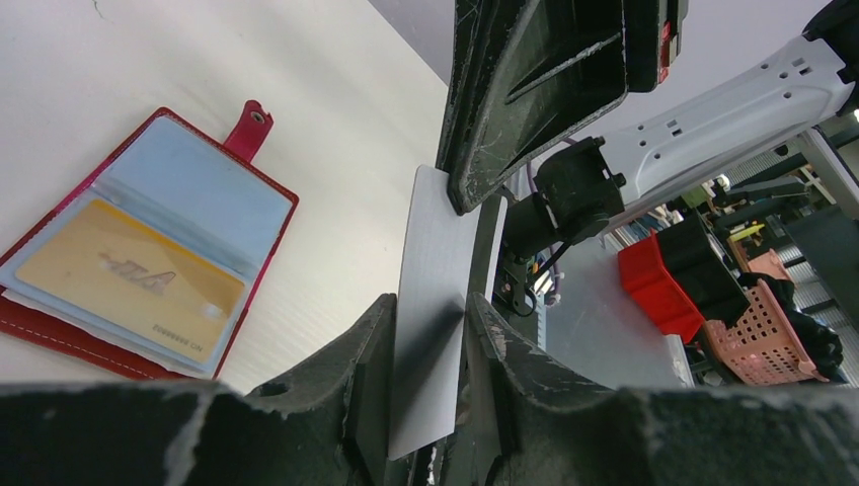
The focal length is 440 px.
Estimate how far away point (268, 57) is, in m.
0.383
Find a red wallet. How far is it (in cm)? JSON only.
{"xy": [27, 324], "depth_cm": 18.3}
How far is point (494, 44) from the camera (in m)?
0.129
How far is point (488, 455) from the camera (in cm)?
8.1
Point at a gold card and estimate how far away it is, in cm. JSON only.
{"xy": [108, 265], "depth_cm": 20.7}
